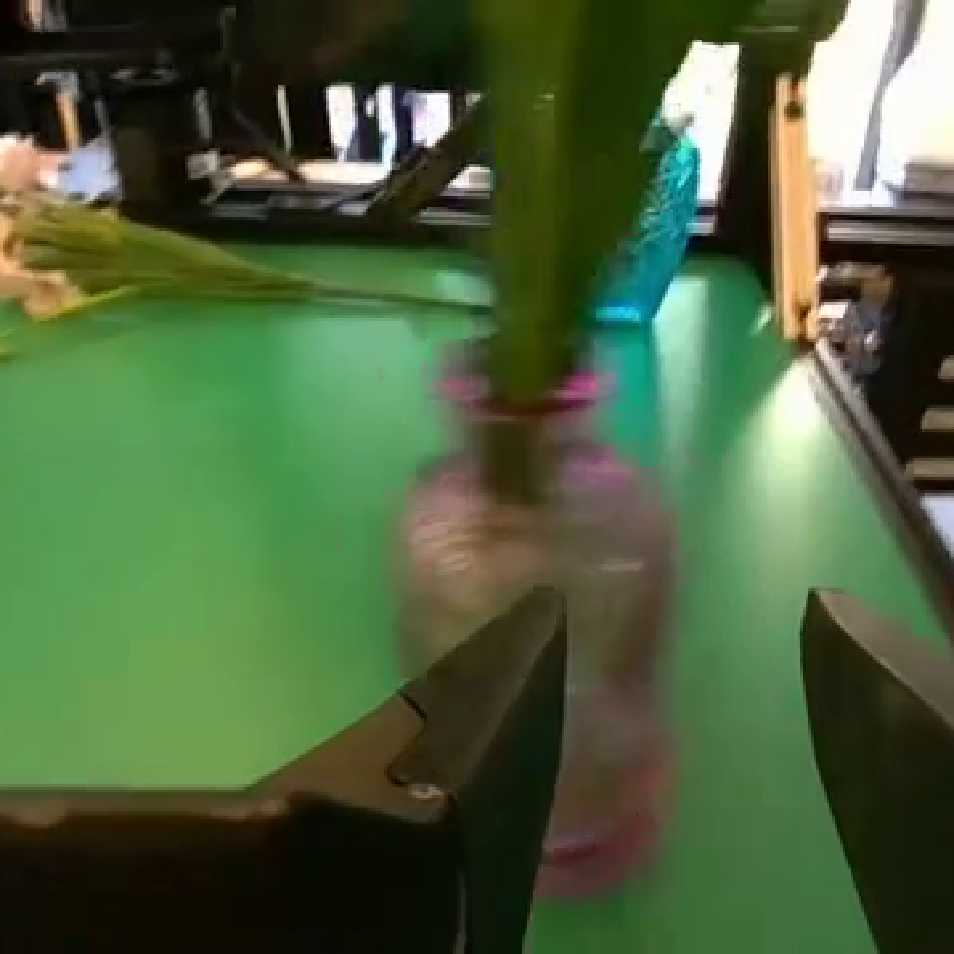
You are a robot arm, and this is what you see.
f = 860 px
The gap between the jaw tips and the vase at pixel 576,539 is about 0.038 m.
